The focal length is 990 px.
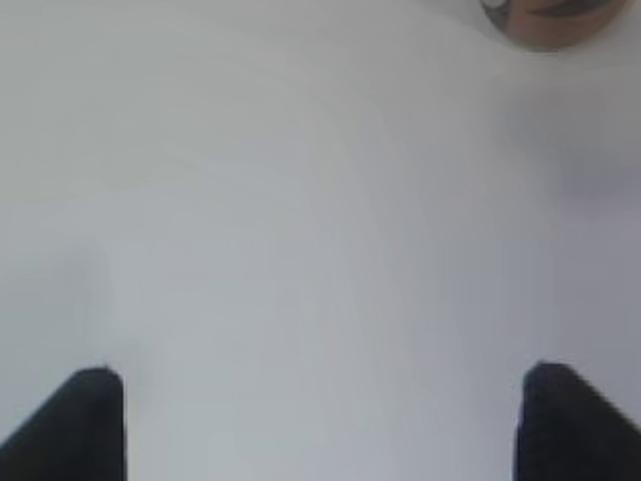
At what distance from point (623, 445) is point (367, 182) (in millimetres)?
274

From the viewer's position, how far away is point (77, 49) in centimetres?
39.8

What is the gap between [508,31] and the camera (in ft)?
1.197

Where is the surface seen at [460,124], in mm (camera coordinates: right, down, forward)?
(52, -44, 371)

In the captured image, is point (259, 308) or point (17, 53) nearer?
point (259, 308)

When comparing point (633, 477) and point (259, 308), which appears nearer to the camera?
point (633, 477)

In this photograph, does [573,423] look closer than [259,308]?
Yes

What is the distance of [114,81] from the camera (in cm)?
39.2

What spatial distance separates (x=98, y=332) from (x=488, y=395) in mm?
143

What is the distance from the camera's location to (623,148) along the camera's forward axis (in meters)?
0.362

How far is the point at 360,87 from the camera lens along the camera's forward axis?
37.9 cm

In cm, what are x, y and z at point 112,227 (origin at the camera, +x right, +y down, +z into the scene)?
(-8.0, -0.5, 37.9)

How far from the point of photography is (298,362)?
359 mm

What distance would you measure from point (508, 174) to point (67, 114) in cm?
17.3

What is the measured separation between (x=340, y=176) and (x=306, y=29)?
0.063 metres

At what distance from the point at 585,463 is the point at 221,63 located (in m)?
0.312

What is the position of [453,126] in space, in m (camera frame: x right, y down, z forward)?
(0.050, -0.043, 0.371)

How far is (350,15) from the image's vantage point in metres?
0.387

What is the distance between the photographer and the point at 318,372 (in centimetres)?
35.7

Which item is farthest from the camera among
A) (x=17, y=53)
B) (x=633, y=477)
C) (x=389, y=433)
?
(x=17, y=53)

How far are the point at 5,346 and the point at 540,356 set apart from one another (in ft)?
0.641

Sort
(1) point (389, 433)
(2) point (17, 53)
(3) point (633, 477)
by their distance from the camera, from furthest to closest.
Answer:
(2) point (17, 53) > (1) point (389, 433) > (3) point (633, 477)

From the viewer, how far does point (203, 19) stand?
0.394m
